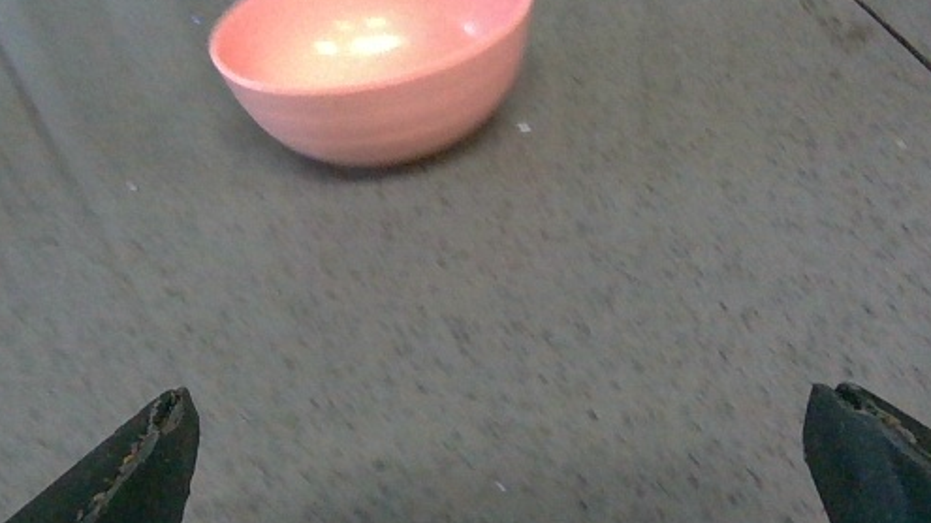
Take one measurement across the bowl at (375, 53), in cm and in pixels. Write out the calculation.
Real size ≈ 11.5 cm
Edges: (228, 86), (526, 26)
Size in pixels = √((526 - 228)² + (86 - 26)²) = 304 px
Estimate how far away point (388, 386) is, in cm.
22.9
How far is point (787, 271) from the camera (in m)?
0.24
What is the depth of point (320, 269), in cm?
27.5
